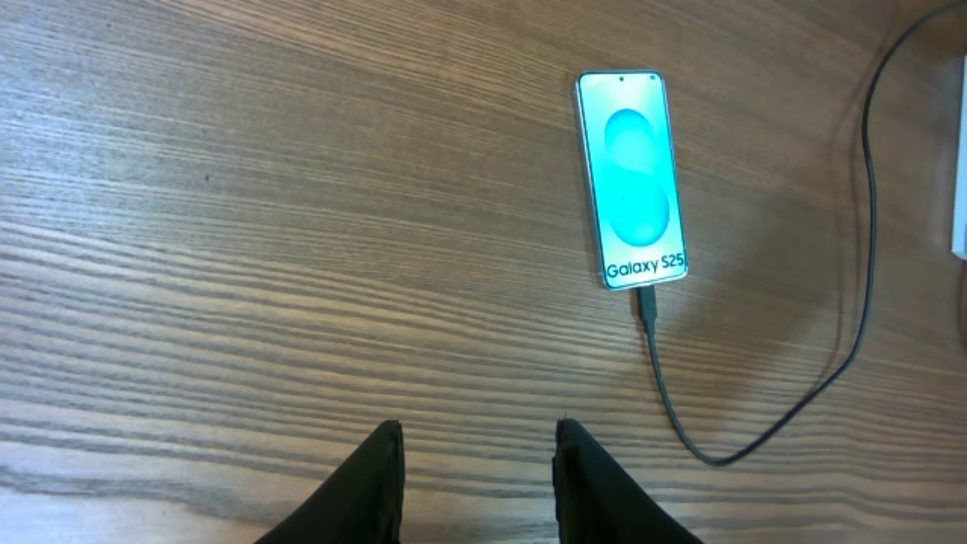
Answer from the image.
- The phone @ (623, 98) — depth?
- 33.1 cm
